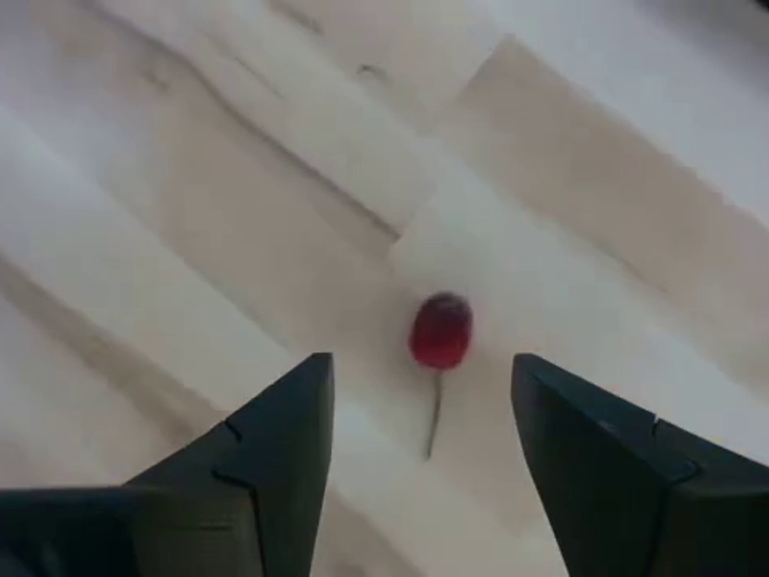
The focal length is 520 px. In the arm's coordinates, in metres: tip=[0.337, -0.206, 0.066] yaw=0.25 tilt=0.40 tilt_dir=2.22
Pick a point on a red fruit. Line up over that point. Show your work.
Red fruit: at (441, 334)
Spot straight below the gripper: (450, 348)
Offset right in the image ~ -0.003 m
Offset up in the image ~ 0.004 m
Image right, in the arm's axes = (cos(yaw), sin(yaw)) = (cos(0.25), sin(0.25)) = (0.969, 0.247)
Image up, in the arm's axes = (-sin(yaw), cos(yaw)) = (-0.247, 0.969)
Move = offset right * image right + offset up * image up = -0.003 * (0.969, 0.247) + 0.004 * (-0.247, 0.969) = (-0.004, 0.003) m
Goal = tip + move = (0.337, -0.206) + (-0.004, 0.003) = (0.333, -0.203) m
Length of the move = sqrt((-0.004)**2 + 0.003**2) = 0.005 m
Lined up before the move (within 0.02 m)? 0.005 < 0.02, so yes
